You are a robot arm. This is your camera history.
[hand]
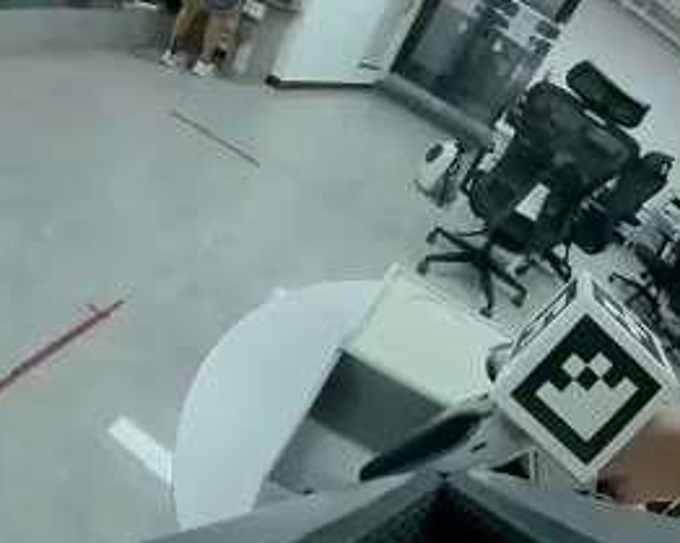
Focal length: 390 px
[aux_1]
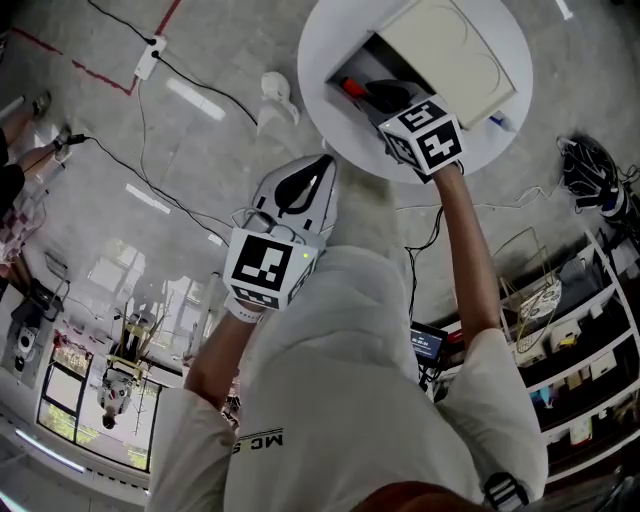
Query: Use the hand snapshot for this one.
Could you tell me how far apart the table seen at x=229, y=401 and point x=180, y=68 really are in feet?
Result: My estimate is 10.7 ft.
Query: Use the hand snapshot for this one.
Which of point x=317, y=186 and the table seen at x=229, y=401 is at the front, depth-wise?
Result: The table seen at x=229, y=401 is closest.
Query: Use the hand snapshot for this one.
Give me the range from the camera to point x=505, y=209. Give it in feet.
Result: It's roughly 4.9 ft from the lens.
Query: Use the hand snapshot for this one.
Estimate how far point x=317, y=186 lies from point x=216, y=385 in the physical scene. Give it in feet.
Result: Close to 6.3 ft.
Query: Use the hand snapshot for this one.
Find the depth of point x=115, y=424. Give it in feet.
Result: Estimated at 2.8 ft.
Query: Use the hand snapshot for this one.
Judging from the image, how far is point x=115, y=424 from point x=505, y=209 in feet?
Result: roughly 4.9 ft
